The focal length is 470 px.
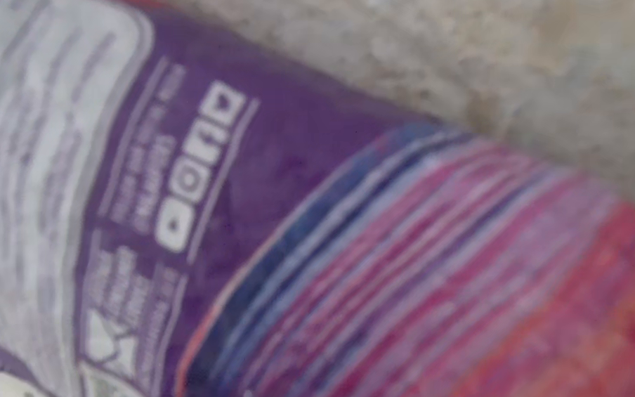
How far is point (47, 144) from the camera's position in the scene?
5.3 cm

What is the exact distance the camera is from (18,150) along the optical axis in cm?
5.4

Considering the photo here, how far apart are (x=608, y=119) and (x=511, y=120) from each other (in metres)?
0.011

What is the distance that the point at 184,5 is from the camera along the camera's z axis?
0.220 ft

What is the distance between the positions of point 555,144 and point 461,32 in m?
0.019

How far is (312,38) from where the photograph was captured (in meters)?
0.065

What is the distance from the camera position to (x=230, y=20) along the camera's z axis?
6.6 centimetres

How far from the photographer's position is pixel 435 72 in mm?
63

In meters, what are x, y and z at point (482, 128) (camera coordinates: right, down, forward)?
(0.022, -0.009, 0.065)

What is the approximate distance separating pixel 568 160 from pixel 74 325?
0.068m

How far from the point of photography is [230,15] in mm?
66

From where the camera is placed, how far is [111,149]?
5.2cm

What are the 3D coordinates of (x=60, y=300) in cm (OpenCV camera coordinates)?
(-3.3, 1.2, 5.9)

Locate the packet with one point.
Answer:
[239, 233]
